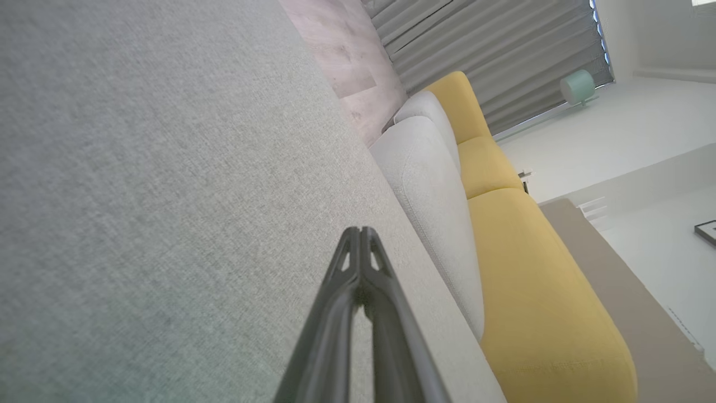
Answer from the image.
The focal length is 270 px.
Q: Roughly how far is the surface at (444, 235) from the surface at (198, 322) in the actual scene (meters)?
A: ~0.635 metres
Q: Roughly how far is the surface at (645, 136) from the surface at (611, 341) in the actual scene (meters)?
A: ~1.916 metres
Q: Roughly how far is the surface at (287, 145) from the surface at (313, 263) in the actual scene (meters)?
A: ~0.093 metres
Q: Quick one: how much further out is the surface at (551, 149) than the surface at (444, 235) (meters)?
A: ~1.618 metres
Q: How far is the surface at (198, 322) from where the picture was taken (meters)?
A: ~0.116 metres
